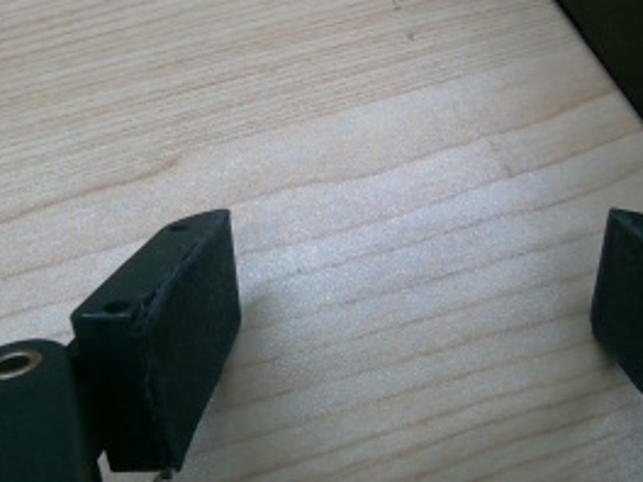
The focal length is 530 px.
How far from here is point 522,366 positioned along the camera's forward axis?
9.5 cm

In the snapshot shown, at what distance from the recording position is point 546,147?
0.382ft

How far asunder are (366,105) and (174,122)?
0.045 metres

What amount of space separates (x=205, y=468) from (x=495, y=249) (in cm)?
6.9

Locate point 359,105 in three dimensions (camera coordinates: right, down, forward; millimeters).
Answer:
(9, -32, 126)

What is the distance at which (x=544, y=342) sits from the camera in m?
0.097

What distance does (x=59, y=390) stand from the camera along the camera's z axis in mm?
63

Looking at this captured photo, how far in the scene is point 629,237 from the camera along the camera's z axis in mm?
78

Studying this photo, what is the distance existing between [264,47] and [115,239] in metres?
0.061

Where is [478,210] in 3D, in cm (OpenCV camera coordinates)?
(3.4, -0.7, 11.1)

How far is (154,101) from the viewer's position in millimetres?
131

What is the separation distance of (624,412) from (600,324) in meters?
0.016

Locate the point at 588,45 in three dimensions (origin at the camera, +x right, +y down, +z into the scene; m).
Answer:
(0.068, -0.050, 0.128)

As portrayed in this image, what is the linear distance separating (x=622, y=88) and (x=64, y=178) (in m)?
0.130

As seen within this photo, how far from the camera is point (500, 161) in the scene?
0.379 ft

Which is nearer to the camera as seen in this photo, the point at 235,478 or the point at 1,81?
the point at 235,478

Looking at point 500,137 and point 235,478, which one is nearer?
point 235,478

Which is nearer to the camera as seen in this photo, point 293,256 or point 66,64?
point 293,256

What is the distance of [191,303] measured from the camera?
78 mm

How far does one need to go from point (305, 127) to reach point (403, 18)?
0.043m

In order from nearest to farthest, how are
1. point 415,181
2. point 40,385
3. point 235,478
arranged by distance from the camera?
point 40,385
point 235,478
point 415,181

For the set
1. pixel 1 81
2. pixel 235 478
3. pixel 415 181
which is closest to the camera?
pixel 235 478

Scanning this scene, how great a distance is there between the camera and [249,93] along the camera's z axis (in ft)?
0.428
